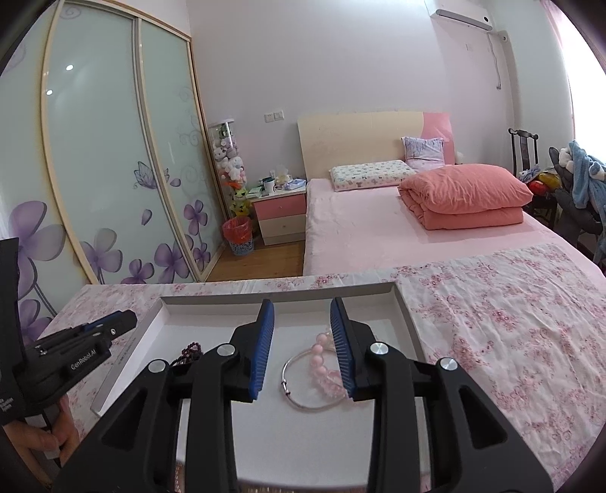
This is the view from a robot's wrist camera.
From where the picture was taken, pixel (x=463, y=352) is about 0.177 meters away.
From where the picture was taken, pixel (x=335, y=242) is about 1.061 meters away.
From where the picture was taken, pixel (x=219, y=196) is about 2.175 meters away.
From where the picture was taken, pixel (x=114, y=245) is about 0.915 meters away.
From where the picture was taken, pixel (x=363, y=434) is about 0.137 meters away.
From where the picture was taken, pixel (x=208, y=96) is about 1.773 meters away.
